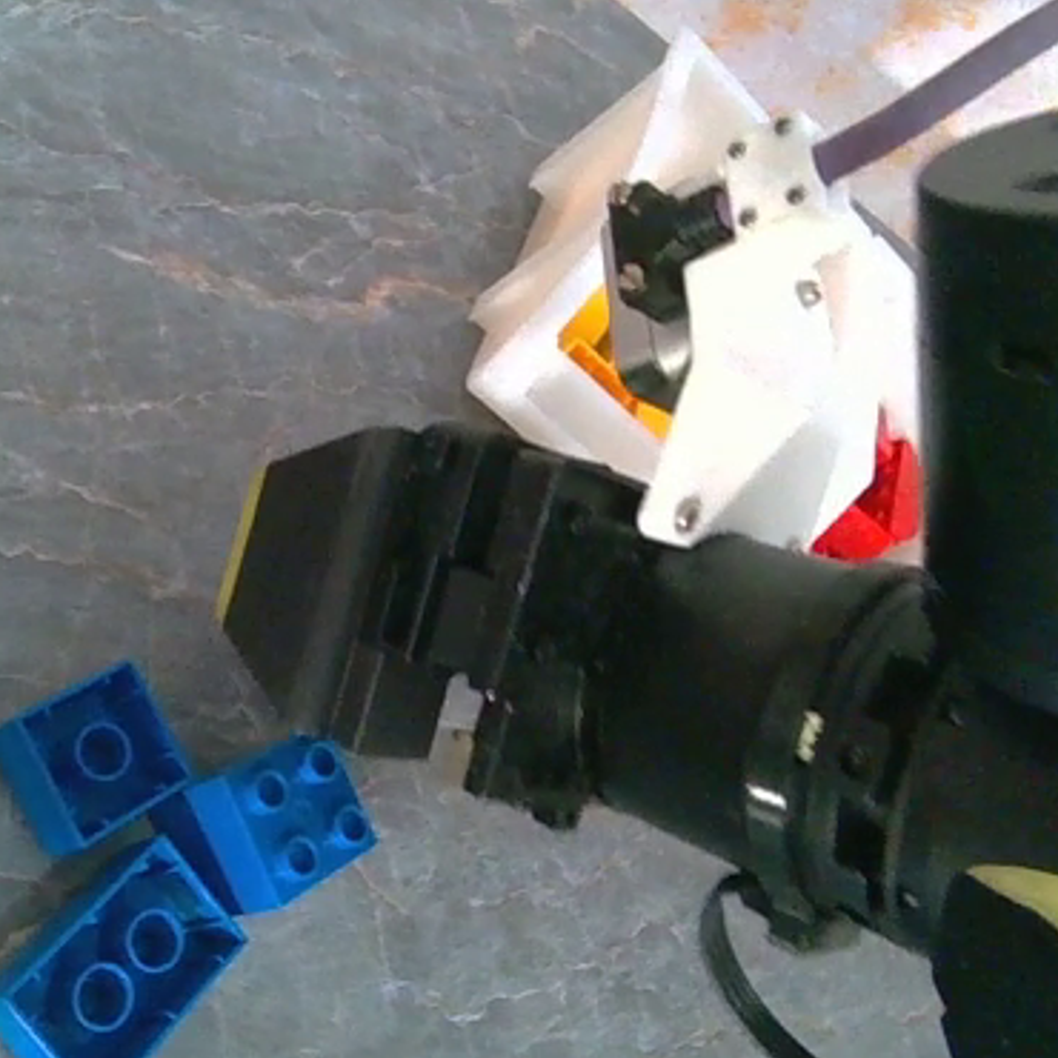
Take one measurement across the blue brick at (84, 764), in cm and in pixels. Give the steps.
Actual span: about 3.6 cm
Edge pixels: (18, 800), (164, 721)
Span in pixels = sqrt((164 - 18)^2 + (800 - 721)^2) = 166 px
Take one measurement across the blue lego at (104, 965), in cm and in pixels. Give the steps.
Actual span: about 3.4 cm
Edge pixels: (57, 918), (171, 1031)
Span in pixels = sqrt((171 - 57)^2 + (1031 - 918)^2) = 161 px
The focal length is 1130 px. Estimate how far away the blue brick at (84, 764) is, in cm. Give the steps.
Depth = focal length * actual span / span in pixels = 1130 * 3.6 / 166 = 24.5 cm
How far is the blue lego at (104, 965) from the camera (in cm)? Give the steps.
Depth = focal length * actual span / span in pixels = 1130 * 3.4 / 161 = 23.9 cm
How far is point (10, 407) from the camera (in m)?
0.290
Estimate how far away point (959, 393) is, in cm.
12.5
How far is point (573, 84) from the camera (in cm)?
52.6
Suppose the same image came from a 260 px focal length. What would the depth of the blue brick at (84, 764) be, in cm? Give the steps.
Depth = focal length * actual span / span in pixels = 260 * 3.6 / 166 = 5.6 cm
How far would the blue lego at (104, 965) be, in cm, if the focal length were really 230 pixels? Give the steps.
Depth = focal length * actual span / span in pixels = 230 * 3.4 / 161 = 4.9 cm
